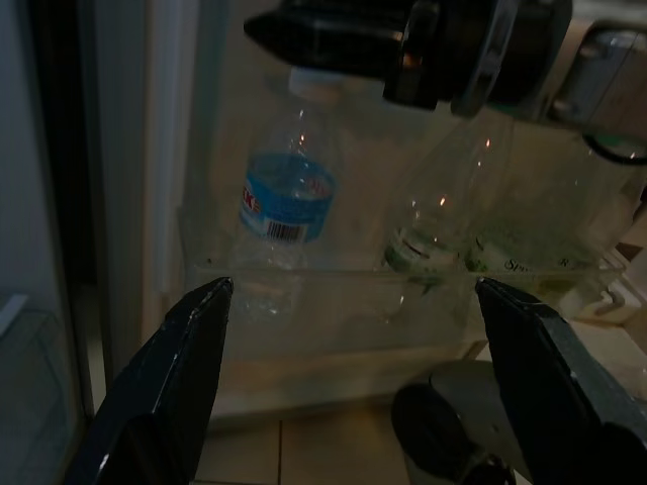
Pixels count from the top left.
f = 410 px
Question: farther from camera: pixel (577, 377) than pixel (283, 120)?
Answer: Nope.

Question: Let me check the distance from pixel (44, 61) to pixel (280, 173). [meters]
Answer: 0.154 metres.

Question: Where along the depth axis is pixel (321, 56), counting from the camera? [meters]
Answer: 0.163 metres.

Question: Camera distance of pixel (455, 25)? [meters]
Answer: 0.149 metres.

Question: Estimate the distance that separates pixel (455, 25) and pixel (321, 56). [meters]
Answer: 0.052 metres.

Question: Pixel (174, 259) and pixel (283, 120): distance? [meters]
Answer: 0.123 metres.

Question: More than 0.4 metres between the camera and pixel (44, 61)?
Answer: Nope.

